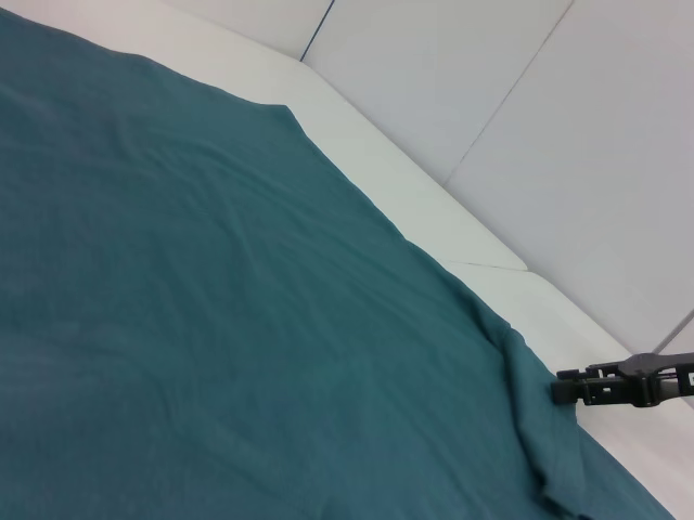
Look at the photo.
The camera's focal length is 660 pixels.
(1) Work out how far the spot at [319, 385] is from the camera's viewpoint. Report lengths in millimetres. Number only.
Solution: 389
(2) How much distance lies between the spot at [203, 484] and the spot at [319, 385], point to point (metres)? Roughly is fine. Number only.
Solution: 0.12
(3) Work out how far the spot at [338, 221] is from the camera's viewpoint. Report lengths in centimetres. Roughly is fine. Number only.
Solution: 64
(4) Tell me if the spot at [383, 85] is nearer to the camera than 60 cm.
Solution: no
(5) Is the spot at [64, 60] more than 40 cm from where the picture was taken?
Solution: yes
